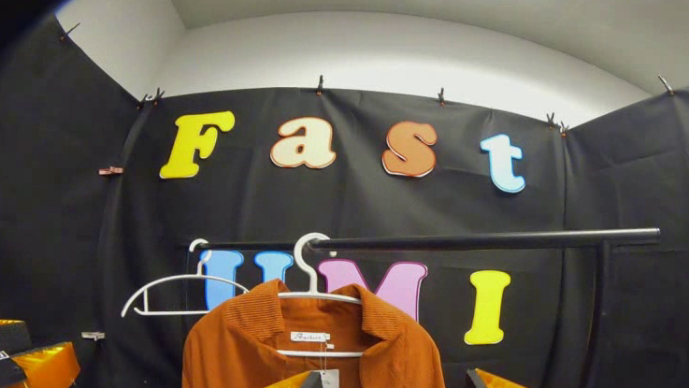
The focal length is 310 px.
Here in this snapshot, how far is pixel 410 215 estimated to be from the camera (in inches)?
37.92

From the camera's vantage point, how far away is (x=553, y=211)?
99.0cm

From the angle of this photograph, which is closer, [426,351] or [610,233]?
[610,233]

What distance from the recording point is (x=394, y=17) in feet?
5.706

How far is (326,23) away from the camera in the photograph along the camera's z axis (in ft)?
5.322

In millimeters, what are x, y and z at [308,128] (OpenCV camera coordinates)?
(-135, -275, 1080)

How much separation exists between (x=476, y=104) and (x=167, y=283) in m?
1.541

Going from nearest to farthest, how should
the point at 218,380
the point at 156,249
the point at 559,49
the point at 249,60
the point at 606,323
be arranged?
the point at 606,323 → the point at 218,380 → the point at 156,249 → the point at 249,60 → the point at 559,49

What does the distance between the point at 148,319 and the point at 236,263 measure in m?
0.459

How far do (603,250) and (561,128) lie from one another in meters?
1.402

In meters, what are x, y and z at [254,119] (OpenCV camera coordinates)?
(-0.350, -0.334, 1.095)

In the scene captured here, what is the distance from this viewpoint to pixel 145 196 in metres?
0.976

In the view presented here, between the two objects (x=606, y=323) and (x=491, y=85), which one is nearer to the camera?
(x=606, y=323)

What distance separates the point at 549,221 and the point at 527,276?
281 millimetres

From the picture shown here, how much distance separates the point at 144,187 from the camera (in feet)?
3.245

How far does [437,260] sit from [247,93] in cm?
103.8

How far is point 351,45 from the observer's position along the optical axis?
5.072ft

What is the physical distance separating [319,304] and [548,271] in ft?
3.082

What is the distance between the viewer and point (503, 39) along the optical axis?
5.811 feet

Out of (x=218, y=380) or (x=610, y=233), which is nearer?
(x=610, y=233)

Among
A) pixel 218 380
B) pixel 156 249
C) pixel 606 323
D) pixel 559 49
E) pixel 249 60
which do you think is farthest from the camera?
pixel 559 49

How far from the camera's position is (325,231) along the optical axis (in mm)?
942

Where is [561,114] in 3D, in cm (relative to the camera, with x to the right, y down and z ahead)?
(124.5, -61.4, 139.9)
